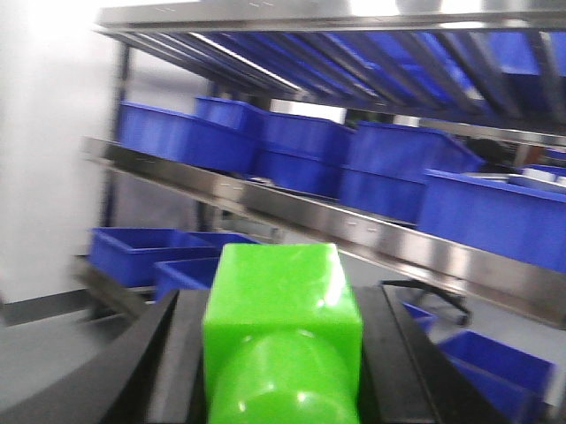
**between the point at x=325, y=173 and the green block seen at x=279, y=328 which is further from camera**
the point at x=325, y=173

**Depth of the point at x=378, y=243 from the viewer?**
109cm

**Where along the depth axis is the point at x=67, y=309, counting from the camera?**
216cm

**Is the point at x=64, y=238 or is the point at x=504, y=237 the farther one from the camera?**
the point at x=64, y=238

**Does the point at x=89, y=174 sit beyond the 400cm mark from the camera?**
no

**Determine whether the point at x=119, y=118 is positioned at a distance of less than 400cm from the camera.**
yes

